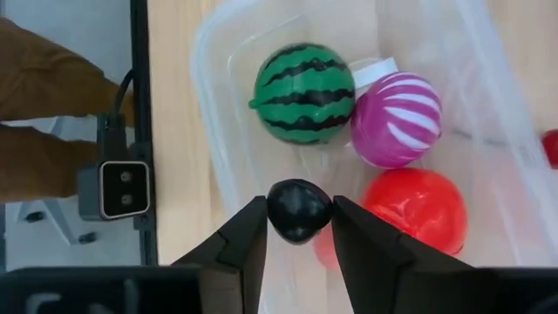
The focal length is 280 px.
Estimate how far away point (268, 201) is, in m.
0.10
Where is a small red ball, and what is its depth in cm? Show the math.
Location: (551, 135)
Endpoints: (550, 131), (550, 162)
Apparent size = 162 − 131 = 31 px
Actual size ≈ 1.7 cm
Distance from the camera = focal length × actual size ÷ apparent size = 280 × 1.7 ÷ 31 = 15.4 cm
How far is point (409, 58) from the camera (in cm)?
18.7
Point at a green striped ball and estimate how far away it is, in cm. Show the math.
Location: (302, 103)
Endpoints: (268, 130), (340, 58)
Apparent size = √((340 − 268)² + (130 − 58)²) = 102 px
Actual size ≈ 5.7 cm
Distance from the camera = focal length × actual size ÷ apparent size = 280 × 5.7 ÷ 102 = 15.6 cm
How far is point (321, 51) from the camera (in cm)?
15.4
